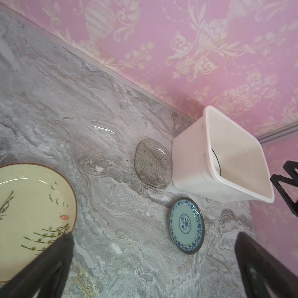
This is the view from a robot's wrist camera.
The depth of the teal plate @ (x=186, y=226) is 528 mm.
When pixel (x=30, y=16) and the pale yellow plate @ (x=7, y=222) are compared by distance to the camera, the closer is the pale yellow plate @ (x=7, y=222).
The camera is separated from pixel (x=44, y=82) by 432 mm.
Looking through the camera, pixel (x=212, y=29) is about 460 mm away.
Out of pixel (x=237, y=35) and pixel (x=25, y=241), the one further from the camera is pixel (x=237, y=35).
